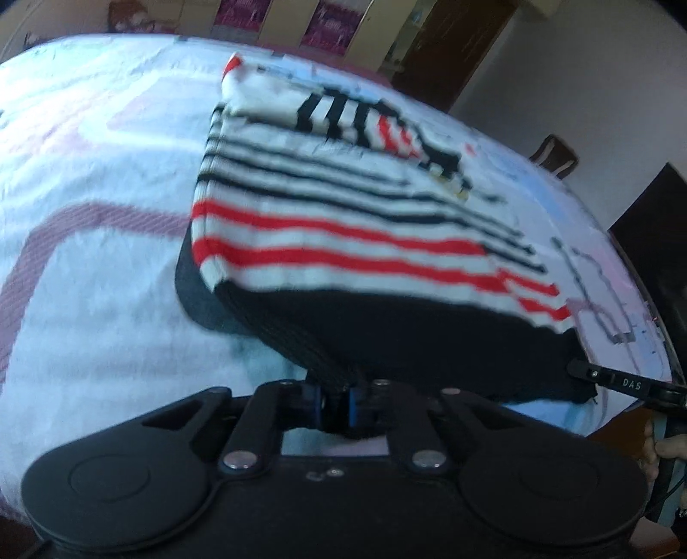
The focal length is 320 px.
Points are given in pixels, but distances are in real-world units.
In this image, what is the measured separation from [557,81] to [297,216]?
10.404 feet

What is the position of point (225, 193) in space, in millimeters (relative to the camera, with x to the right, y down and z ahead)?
(-80, -71, 215)

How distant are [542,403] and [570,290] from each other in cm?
29.1

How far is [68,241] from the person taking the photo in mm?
144

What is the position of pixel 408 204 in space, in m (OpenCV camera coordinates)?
(0.075, -0.091, 0.317)

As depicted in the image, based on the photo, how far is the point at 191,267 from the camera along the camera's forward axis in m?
0.17

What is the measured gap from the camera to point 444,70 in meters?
2.74

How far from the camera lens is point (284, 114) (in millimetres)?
322

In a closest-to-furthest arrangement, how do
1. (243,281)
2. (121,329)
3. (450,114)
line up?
1. (121,329)
2. (243,281)
3. (450,114)

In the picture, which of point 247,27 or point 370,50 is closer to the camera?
point 247,27

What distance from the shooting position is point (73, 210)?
15.6 centimetres

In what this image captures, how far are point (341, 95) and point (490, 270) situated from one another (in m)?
0.39

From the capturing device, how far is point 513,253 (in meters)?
0.36

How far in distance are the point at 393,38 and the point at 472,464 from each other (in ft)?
10.02

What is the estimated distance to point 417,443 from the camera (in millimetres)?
65

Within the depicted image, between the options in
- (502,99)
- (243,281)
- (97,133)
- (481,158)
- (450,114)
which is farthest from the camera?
(450,114)

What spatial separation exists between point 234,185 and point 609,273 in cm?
91.6

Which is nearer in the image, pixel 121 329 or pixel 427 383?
pixel 121 329

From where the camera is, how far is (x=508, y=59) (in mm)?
2364

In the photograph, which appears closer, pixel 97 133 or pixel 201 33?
pixel 97 133

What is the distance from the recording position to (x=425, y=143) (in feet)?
1.49

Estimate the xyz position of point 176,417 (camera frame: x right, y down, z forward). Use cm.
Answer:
(-4.5, 3.5, 7.7)
